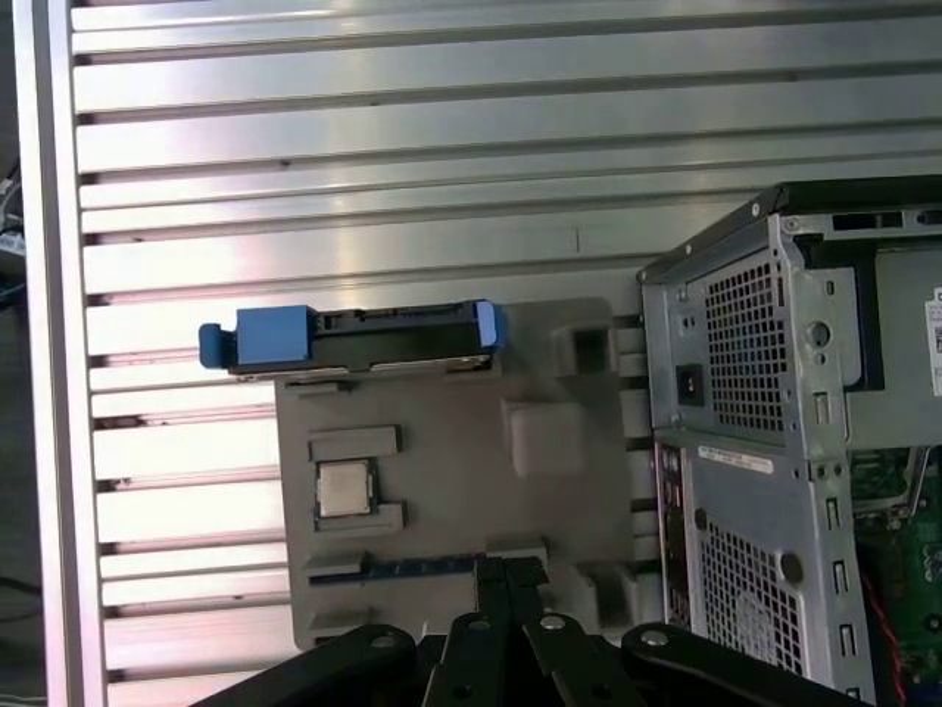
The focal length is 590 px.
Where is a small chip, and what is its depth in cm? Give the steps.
Location: (345, 485)
Edge pixels: (317, 489), (371, 489)
Apparent size = 371 - 317 = 54 px
Actual size ≈ 3.3 cm
Depth = focal length · actual size / apparent size = 590 · 3.3 / 54 = 36.1 cm
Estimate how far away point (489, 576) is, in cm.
14.6
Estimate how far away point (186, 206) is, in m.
0.380
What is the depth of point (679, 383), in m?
0.354
